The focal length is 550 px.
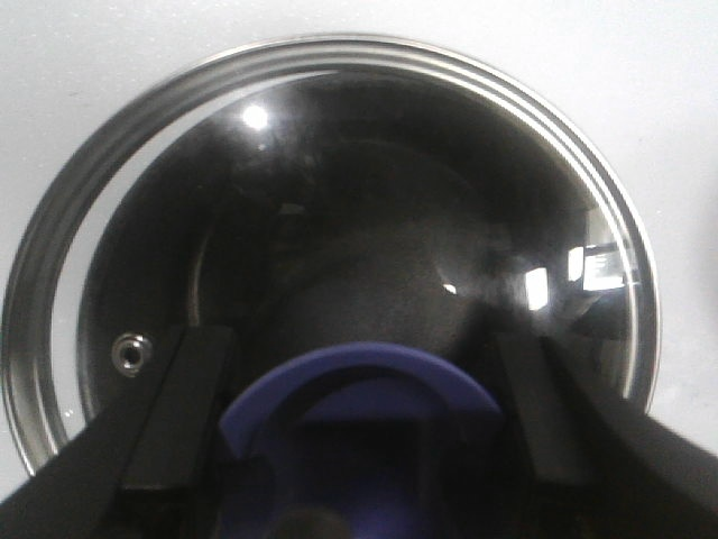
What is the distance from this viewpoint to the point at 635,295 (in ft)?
0.721

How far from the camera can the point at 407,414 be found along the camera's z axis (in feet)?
0.326

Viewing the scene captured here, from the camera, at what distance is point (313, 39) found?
0.212 m

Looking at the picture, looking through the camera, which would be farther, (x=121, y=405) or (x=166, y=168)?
(x=166, y=168)

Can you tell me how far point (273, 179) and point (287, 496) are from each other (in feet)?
0.484

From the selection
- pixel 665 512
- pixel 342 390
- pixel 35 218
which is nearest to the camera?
pixel 665 512

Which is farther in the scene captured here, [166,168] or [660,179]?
[660,179]

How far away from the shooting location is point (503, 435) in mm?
96

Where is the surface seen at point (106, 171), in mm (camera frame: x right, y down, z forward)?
(-98, -28, 215)

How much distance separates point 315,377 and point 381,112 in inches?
5.78

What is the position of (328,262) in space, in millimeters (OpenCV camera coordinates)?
(-13, 7, 231)

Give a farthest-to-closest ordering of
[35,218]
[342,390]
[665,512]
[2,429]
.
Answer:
[2,429] → [35,218] → [342,390] → [665,512]

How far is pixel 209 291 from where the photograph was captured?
0.231 m

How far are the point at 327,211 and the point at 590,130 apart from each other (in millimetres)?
123

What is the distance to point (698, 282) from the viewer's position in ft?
0.841

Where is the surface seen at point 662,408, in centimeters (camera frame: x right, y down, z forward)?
(14.4, 7.8, 26.3)

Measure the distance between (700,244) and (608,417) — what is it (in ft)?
0.686

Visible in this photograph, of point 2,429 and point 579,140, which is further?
point 2,429

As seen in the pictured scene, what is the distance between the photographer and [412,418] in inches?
3.91

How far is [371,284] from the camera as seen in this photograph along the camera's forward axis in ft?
0.757

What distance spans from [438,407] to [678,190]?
208mm

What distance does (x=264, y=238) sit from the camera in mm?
230

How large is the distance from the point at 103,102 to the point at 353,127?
4.24 inches
